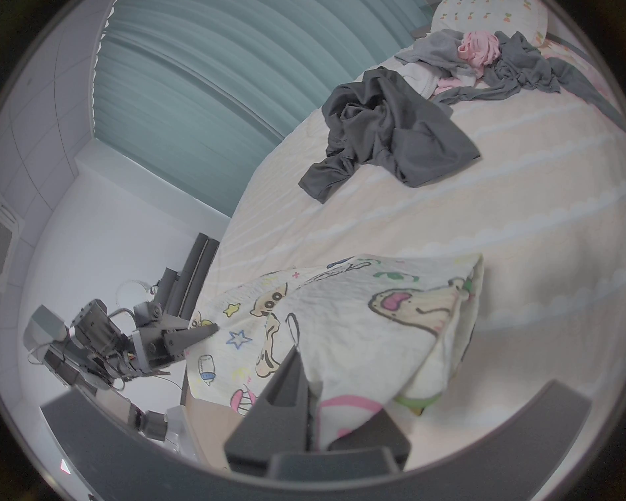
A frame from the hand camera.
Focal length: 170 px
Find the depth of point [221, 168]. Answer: 1.750 meters
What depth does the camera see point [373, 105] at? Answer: 0.222 meters
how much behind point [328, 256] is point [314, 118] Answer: 0.530 meters
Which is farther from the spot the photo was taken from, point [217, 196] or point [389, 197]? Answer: point [217, 196]
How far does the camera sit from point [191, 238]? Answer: 2.257 meters
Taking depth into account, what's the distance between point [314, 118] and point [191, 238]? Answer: 2.416 meters
